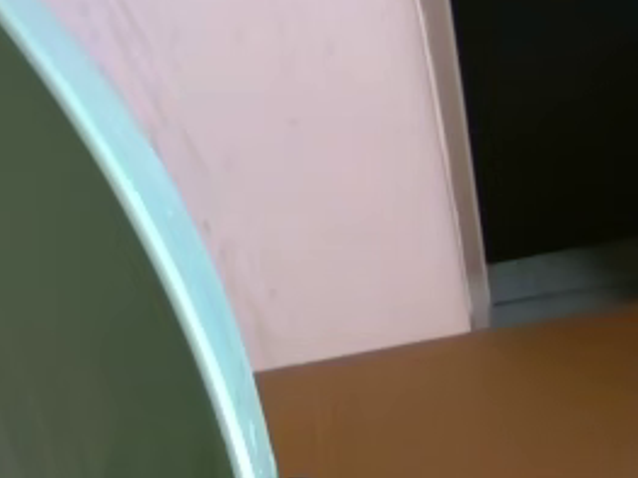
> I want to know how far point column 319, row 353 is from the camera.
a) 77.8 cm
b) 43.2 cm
a) 77.8 cm
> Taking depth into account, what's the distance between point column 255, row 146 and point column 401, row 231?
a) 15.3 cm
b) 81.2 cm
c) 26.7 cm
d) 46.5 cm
a) 15.3 cm
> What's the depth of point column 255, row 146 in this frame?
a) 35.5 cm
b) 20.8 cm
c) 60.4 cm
c) 60.4 cm
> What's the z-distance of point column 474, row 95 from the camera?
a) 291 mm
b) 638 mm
b) 638 mm
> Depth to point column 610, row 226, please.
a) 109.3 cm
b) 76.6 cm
b) 76.6 cm
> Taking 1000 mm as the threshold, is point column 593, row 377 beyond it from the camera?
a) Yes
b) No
b) No
